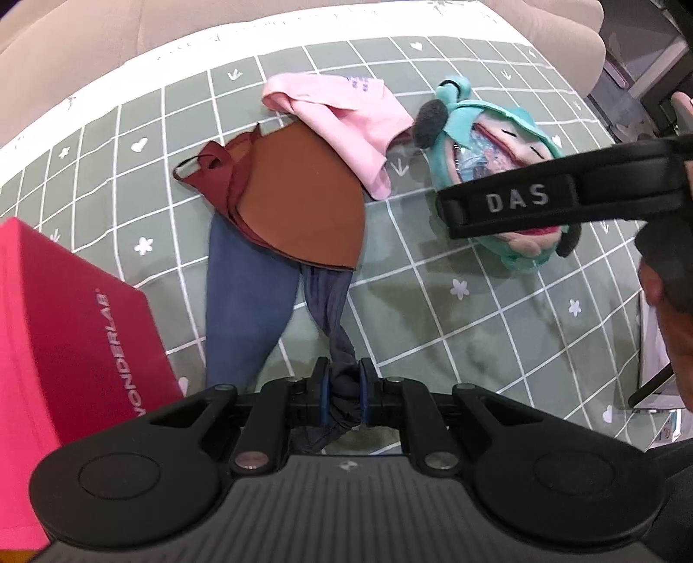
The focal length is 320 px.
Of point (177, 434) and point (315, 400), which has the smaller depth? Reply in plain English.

Of point (315, 400) and point (177, 434), the one nearer the lens is point (177, 434).

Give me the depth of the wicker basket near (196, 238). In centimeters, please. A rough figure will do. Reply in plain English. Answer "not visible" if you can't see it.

not visible

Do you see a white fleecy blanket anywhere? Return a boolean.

false

